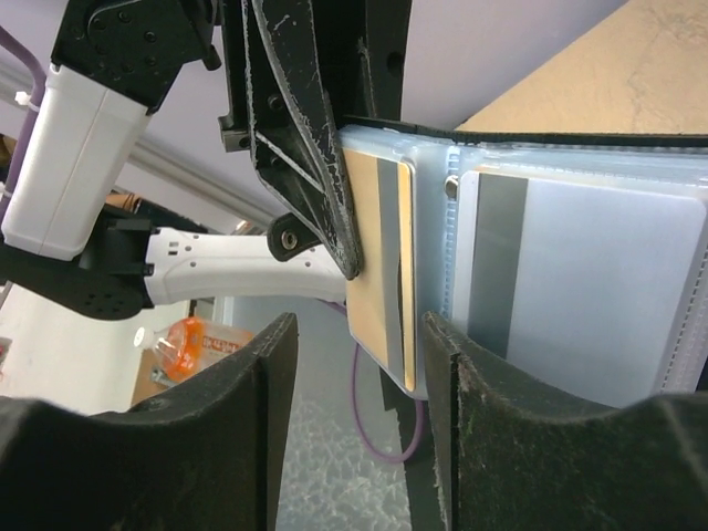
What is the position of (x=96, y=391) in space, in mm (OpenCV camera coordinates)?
(-1455, 658, 2362)

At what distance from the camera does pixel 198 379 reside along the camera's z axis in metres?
0.09

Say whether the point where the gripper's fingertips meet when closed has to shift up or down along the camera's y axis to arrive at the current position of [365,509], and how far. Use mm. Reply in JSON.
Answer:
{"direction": "down", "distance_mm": 264}

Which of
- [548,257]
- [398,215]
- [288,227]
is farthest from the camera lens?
[288,227]

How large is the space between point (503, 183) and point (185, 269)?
36.6 centimetres

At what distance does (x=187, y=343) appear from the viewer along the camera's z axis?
66.9 cm

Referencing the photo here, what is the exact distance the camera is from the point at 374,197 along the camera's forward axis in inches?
5.76

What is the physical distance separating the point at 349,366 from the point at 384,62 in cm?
49.6

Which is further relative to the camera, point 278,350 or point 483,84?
point 483,84

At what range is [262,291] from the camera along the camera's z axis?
17.58 inches

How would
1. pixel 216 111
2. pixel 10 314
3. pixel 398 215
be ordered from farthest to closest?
pixel 10 314 > pixel 216 111 > pixel 398 215

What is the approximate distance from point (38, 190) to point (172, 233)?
0.13 metres

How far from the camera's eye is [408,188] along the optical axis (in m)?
0.12

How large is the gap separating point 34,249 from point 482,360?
0.38 m

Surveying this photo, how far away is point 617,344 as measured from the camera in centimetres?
9.7

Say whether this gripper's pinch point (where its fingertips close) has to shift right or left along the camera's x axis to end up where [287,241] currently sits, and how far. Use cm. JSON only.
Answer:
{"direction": "left", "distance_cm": 3.5}

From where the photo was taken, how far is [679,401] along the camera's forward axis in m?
0.03

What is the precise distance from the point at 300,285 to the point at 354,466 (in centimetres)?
25.4

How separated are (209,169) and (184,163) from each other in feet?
0.14

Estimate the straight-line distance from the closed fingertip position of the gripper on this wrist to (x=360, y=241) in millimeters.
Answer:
32

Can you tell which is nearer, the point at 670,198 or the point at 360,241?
the point at 670,198

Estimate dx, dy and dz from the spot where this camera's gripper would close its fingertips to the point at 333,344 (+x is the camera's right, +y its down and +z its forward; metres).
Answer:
(-0.041, 0.094, 0.504)

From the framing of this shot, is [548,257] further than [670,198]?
Yes

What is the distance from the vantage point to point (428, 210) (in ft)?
0.41

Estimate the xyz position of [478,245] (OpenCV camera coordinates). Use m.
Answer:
(0.031, -0.007, 0.114)

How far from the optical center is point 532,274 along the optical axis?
10.6 centimetres

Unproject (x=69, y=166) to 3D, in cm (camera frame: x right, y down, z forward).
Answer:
(-19.8, -7.1, 29.0)
